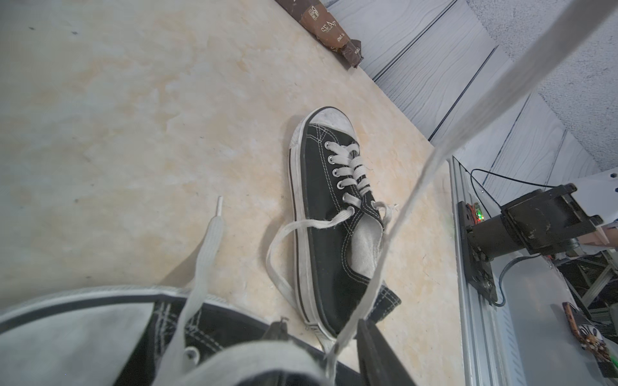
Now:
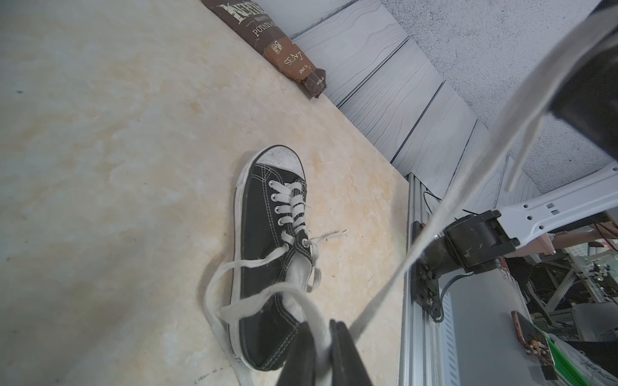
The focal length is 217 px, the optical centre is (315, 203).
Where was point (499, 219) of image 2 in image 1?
[574, 194]
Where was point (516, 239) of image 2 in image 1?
[597, 217]
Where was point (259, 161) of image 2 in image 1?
[312, 121]
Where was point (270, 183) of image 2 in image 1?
[327, 145]
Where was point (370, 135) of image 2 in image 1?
[406, 112]
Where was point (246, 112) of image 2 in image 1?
[289, 76]
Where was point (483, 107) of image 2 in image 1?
hidden
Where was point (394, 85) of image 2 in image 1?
[437, 54]
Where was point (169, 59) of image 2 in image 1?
[212, 16]
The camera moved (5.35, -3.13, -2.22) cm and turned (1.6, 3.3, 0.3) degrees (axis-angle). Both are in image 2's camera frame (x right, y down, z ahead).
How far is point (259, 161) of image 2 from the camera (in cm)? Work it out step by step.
In image 1: (312, 121)
Lens distortion: small
With the camera's turn undone = (312, 121) rotated by (-1.6, -3.3, -0.3) degrees = (299, 128)
Shift in x = 299 − 259 = 40 px
Pixels from centre = 299 − 315 = -16 px
Depth = (focal length × move right − pixels from centre × move ahead) / shift = (217 × 5.35 − (-16) × (-2.22)) / 40 = (1160.95 − 35.52) / 40 = 1125.43 / 40 = 28.1 cm
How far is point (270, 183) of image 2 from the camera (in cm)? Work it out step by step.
In image 1: (327, 145)
Lens distortion: small
With the camera's turn undone = (327, 145) rotated by (-1.6, -3.3, -0.3) degrees = (314, 151)
Shift in x = 314 − 270 = 44 px
Pixels from centre = 314 − 315 = -1 px
Depth = (focal length × move right − pixels from centre × move ahead) / shift = (217 × 5.35 − (-1) × (-2.22)) / 44 = (1160.95 − 2.22) / 44 = 1158.73 / 44 = 26.3 cm
